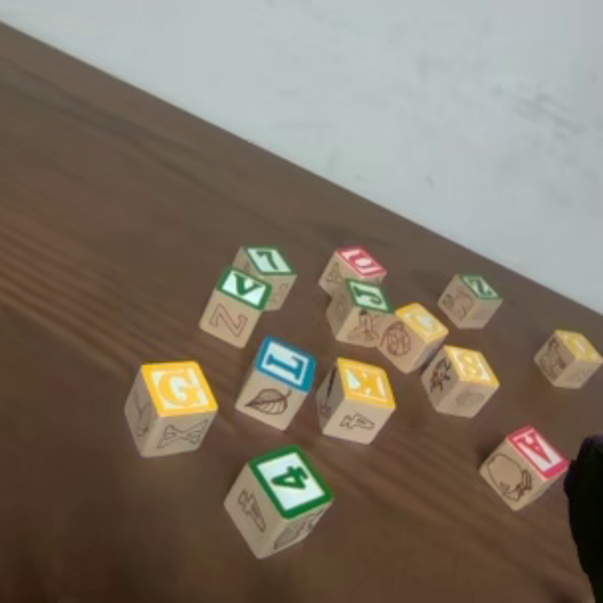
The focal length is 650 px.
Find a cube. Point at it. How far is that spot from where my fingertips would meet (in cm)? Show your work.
Where the fingertips would meet: at (246, 474), depth ≈ 9.5 cm
Cube: at (280, 494), depth ≈ 26.6 cm
Forward = object depth - fingertip depth = 26.6 - 9.5 = 17.1 cm
Right of the fingertips ≈ 1.3 cm
Down from the fingertips ≈ 6.9 cm
Total distance = sqrt(forward^2 + right^2 + down^2) = sqrt(17.1^2 + 1.3^2 + 6.9^2) = 18.5 cm
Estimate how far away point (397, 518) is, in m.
0.319
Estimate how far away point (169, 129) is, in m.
0.587
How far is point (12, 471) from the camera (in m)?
0.263
